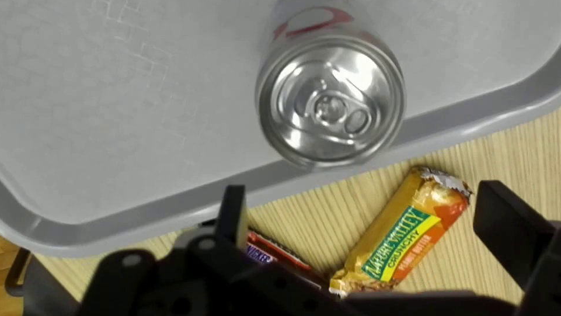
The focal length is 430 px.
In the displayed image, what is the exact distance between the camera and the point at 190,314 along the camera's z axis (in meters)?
0.10

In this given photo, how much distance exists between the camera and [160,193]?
0.30m

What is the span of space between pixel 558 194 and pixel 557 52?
111 millimetres

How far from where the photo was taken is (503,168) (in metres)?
0.29

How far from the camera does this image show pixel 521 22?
0.24 m

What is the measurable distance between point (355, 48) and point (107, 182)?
8.59 inches

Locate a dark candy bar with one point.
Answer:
(278, 253)

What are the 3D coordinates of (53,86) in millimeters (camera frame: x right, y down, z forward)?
(-139, -44, 261)

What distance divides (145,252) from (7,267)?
1522 millimetres

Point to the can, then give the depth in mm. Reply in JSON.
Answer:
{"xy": [329, 104], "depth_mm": 154}

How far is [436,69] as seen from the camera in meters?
0.26

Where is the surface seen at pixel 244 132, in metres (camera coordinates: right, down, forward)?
(-0.023, -0.016, 0.278)

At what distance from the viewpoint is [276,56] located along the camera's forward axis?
15.0cm

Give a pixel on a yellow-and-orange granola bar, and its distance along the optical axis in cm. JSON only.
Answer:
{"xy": [403, 232], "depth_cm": 29.1}

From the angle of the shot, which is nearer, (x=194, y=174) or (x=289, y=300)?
(x=289, y=300)

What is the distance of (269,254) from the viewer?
1.037ft

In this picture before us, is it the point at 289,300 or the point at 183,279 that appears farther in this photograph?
the point at 183,279

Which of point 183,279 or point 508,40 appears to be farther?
point 508,40

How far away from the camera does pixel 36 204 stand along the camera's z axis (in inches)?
12.16

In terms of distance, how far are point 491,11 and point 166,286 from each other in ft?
0.75
